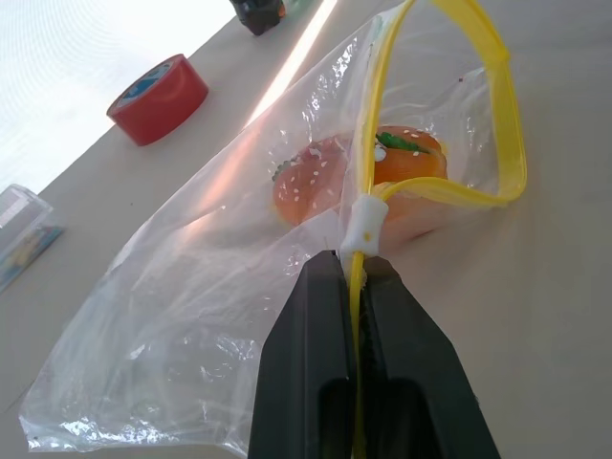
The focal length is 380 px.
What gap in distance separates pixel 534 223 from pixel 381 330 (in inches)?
3.84

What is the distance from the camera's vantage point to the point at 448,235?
14.7 centimetres

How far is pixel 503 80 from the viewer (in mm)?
155

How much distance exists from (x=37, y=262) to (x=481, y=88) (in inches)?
16.59

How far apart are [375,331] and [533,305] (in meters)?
0.077

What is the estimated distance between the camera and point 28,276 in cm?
36.9

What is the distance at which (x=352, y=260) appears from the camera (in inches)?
3.12

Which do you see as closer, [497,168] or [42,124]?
[497,168]

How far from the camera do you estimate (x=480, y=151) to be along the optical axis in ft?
0.517

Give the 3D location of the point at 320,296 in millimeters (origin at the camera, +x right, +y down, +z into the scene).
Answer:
(3, 12, 70)

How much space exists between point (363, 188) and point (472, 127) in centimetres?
11.1

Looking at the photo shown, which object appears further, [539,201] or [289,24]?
[289,24]

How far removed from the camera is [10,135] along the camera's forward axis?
0.630 metres

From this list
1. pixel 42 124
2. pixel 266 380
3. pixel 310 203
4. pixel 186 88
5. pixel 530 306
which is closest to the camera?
pixel 266 380

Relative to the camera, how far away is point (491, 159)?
0.152 m

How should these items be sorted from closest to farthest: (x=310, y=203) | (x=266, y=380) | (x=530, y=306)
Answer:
1. (x=266, y=380)
2. (x=530, y=306)
3. (x=310, y=203)

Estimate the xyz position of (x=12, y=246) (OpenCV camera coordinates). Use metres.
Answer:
(-0.289, 0.015, 0.366)

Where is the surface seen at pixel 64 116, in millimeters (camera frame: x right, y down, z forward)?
(-437, -209, 672)

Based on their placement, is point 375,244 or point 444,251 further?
point 444,251

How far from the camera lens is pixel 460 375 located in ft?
0.201

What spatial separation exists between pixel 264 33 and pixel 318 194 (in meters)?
0.410

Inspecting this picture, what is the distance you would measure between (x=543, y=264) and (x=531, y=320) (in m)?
0.021

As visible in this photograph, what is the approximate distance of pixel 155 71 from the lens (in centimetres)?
46.7
